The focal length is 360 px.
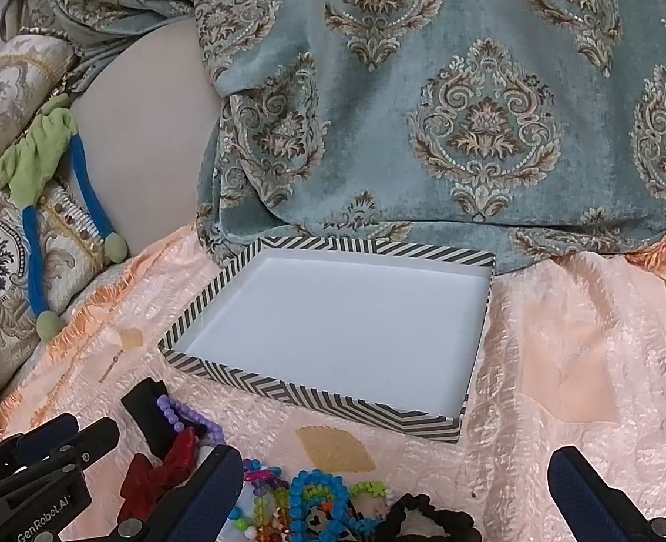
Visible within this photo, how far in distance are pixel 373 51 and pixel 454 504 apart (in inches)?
21.56

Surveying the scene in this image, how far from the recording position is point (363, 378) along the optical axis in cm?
31.8

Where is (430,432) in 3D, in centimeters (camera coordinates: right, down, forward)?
(7.2, 12.1, 24.6)

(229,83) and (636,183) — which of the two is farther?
(229,83)

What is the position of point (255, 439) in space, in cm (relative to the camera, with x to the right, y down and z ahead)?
(-7.2, 14.2, 28.7)

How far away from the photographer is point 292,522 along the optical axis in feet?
0.66

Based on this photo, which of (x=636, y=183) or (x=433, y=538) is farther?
(x=636, y=183)

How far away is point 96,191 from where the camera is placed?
786mm

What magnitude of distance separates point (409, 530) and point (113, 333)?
507mm

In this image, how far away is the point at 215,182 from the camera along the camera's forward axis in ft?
1.93

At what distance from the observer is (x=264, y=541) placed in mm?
191

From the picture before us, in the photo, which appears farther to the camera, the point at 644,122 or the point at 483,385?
the point at 644,122

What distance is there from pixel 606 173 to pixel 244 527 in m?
0.55

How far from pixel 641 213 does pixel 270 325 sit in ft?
1.74

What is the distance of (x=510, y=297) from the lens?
13.62 inches

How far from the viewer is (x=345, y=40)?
0.43 metres

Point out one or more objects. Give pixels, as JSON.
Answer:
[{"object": "bead bracelets", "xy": [299, 509]}]

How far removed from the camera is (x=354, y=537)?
179 millimetres
